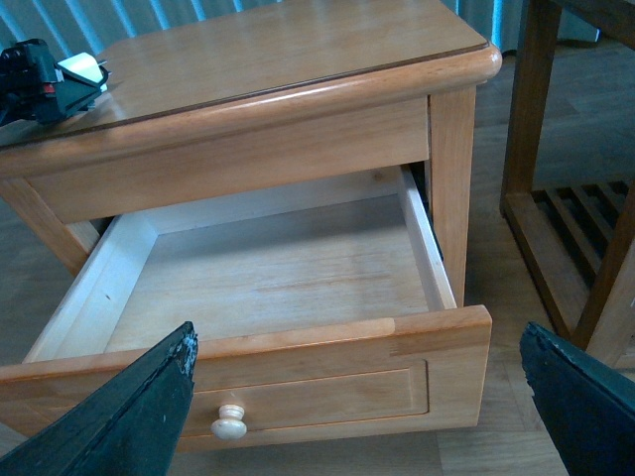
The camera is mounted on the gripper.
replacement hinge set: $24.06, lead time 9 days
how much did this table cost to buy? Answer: Can't tell from the photo.
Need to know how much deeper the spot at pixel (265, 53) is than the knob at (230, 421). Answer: 4.8 inches
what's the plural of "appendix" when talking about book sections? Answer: It's usually "appendices", though "appendixes" is also accepted.
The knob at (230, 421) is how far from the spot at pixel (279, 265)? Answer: 7.9 inches
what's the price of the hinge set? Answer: $24.06
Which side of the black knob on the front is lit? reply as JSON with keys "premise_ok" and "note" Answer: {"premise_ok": false, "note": "The knob is white, not black."}
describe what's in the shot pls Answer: An empty drawer is pulled out of a brown wooden table, with dark gripper fingers at the bottom corners and a slatted wooden frame on the right.
